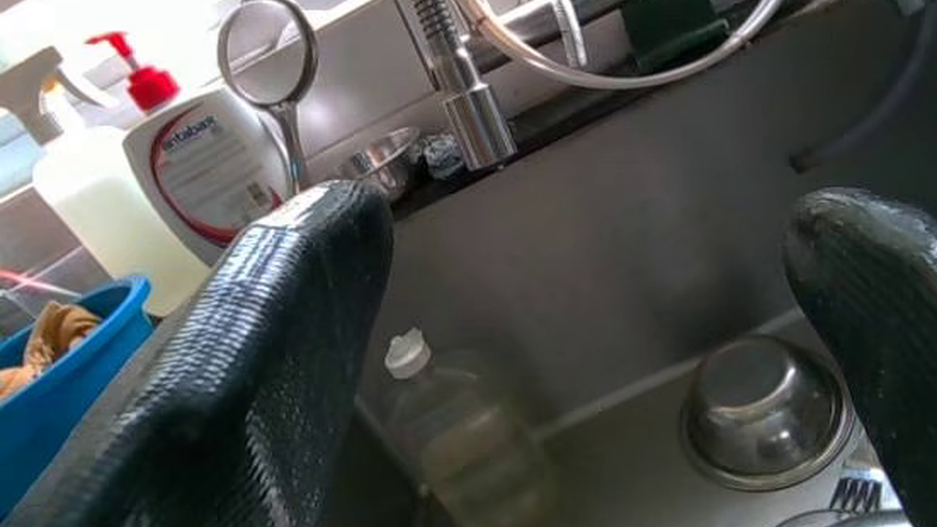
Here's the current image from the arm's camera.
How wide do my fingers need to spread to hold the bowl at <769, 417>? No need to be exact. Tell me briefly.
A gripper closing on the bowl at <769, 417> needs an opening of about 0.10 m.
